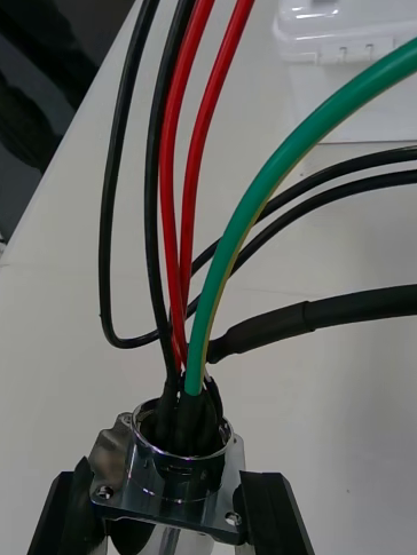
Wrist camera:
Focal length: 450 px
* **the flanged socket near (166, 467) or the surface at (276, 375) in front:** the flanged socket near (166, 467)
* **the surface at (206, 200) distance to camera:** 369 mm
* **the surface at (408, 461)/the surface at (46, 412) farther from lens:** the surface at (46, 412)
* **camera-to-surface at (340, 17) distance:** 270 mm
